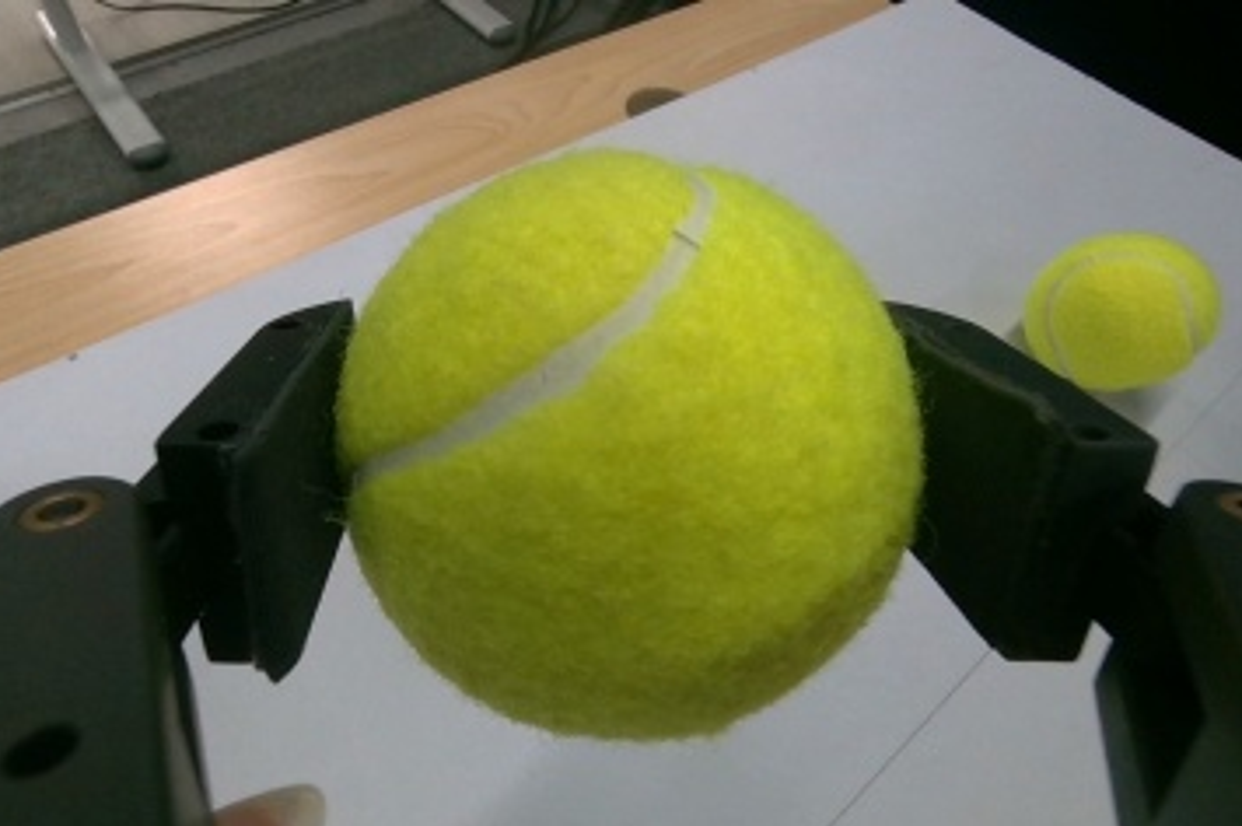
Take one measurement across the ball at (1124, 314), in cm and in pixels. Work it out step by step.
True size ~ 6.5 cm
Endpoints: (1062, 252), (1181, 371)
Size in pixels = sqrt((1181 - 1062)**2 + (371 - 252)**2) = 168 px
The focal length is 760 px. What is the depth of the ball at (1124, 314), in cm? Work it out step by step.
Distance from the camera = focal length * true size / size in pixels = 760 * 6.5 / 168 = 29.4 cm
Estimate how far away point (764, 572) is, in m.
0.075
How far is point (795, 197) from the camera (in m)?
0.399
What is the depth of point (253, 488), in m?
0.075
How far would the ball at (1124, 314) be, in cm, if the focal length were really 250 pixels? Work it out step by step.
Distance from the camera = focal length * true size / size in pixels = 250 * 6.5 / 168 = 9.7 cm
